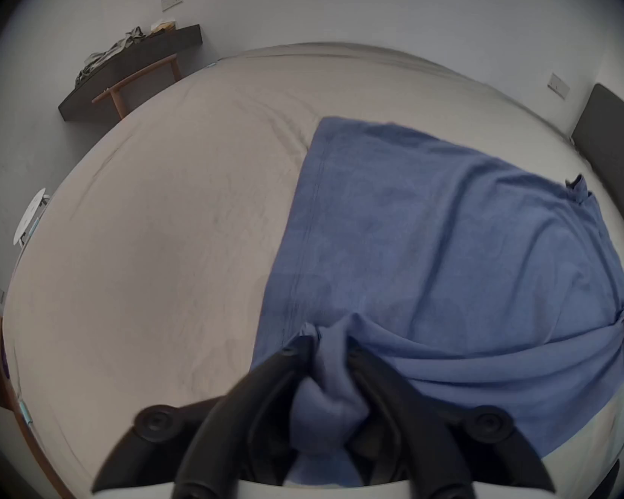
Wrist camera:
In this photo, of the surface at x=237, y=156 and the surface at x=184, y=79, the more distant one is the surface at x=184, y=79.
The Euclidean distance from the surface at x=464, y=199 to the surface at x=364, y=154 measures 12 centimeters.
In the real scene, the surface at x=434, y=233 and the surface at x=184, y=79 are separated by 92 centimeters, point to point.
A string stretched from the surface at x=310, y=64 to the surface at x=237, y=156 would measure 50 centimeters.
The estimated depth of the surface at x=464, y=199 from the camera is 18 centimeters.
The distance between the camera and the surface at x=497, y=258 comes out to 14 centimeters.
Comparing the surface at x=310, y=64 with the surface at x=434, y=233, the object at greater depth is the surface at x=310, y=64.
